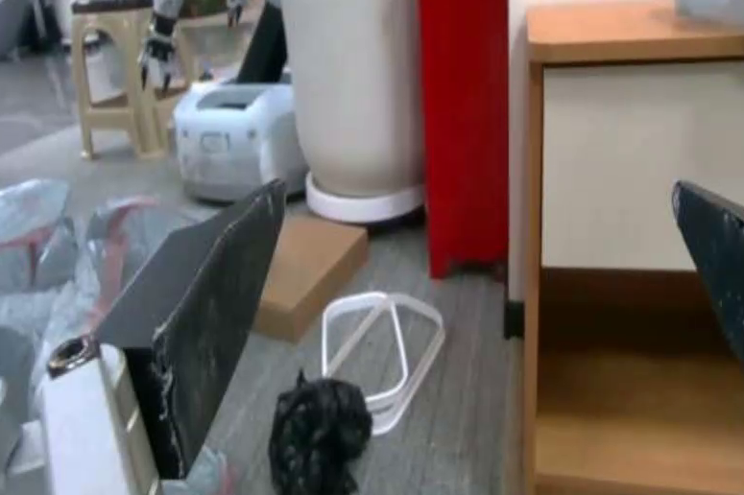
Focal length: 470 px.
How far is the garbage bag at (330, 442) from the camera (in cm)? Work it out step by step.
True size ~ 12.0 cm
Opposite edges: (272, 430), (364, 449)
Size in pixels = sqrt((364 - 272)**2 + (449 - 430)**2) = 94 px
Depth = focal length * true size / size in pixels = 470 * 12.0 / 94 = 60.0 cm
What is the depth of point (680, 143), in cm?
40.0
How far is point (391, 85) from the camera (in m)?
1.04
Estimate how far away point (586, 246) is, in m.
0.44
